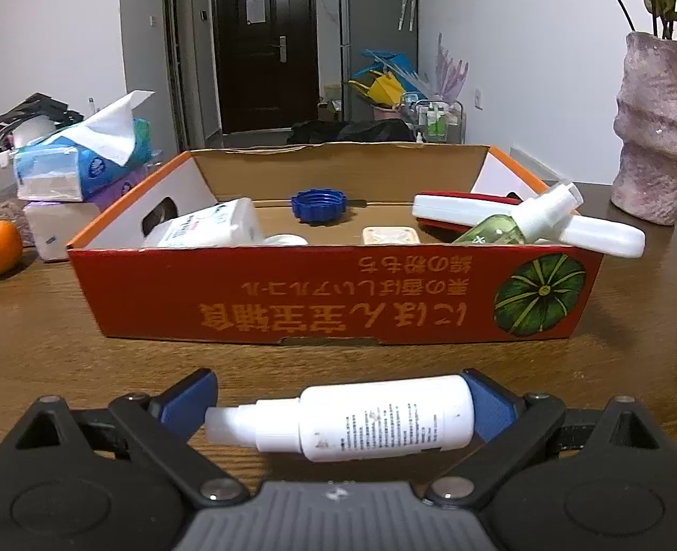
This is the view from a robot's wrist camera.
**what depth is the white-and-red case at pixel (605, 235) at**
166 millimeters

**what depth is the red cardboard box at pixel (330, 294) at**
210 millimeters

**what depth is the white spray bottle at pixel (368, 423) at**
122 millimeters

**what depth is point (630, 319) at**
238 millimeters

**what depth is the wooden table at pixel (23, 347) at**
227 millimeters

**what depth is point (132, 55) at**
2114 millimeters

